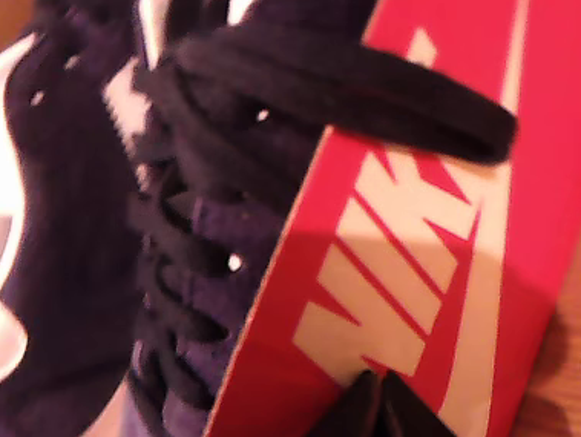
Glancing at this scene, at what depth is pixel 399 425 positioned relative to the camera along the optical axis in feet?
0.34

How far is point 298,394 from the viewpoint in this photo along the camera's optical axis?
115 millimetres

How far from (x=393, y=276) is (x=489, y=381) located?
4.7 cm

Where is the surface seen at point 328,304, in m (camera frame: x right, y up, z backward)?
(0.006, -0.014, -0.116)

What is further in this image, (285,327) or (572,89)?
(572,89)

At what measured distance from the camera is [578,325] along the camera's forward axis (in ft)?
0.54

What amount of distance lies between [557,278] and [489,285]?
0.100 feet

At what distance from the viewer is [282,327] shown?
11.1 centimetres

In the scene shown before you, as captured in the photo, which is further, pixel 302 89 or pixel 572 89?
pixel 572 89

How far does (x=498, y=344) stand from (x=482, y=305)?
0.01 m

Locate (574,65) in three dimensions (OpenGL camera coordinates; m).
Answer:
(0.063, 0.034, -0.151)

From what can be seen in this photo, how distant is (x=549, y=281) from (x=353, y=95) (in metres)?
0.08

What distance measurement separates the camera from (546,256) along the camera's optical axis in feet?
0.53

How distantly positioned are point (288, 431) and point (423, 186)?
0.05m

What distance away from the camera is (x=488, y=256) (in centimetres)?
14.4

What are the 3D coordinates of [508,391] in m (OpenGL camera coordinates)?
(0.051, -0.041, -0.160)

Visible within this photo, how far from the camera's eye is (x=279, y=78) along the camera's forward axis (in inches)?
4.50

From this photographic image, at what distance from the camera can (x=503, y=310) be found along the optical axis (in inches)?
5.98

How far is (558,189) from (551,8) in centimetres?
4.1

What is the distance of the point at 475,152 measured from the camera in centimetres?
12.0
